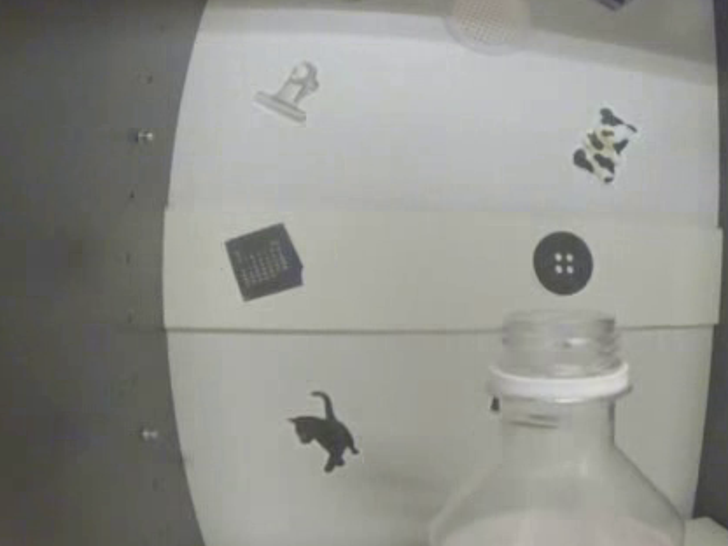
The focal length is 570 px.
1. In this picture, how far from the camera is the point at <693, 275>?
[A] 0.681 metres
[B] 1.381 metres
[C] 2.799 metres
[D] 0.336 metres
D
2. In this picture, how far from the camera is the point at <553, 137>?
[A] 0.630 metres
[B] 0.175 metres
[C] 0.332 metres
C
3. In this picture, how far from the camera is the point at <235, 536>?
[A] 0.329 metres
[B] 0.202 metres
A
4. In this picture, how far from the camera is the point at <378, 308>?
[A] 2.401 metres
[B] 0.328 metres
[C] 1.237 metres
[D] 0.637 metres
B
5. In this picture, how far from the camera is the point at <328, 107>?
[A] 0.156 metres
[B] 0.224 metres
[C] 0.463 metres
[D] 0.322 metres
D
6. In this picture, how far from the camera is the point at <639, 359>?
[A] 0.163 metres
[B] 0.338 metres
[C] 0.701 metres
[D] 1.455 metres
B
